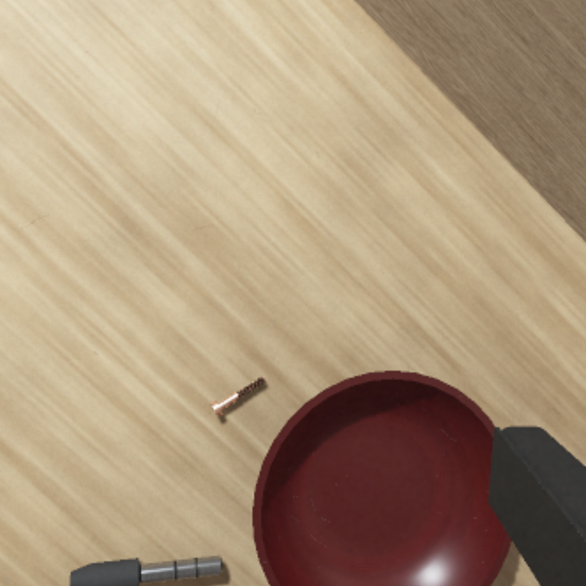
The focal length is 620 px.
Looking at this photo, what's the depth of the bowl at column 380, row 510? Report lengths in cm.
Roughly 24.7 cm from the viewpoint.
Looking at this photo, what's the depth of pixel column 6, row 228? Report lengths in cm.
Roughly 21.4 cm from the viewpoint.
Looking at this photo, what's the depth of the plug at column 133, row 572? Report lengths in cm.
Roughly 22.2 cm from the viewpoint.
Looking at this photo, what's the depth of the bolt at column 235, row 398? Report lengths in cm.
Roughly 23.1 cm from the viewpoint.
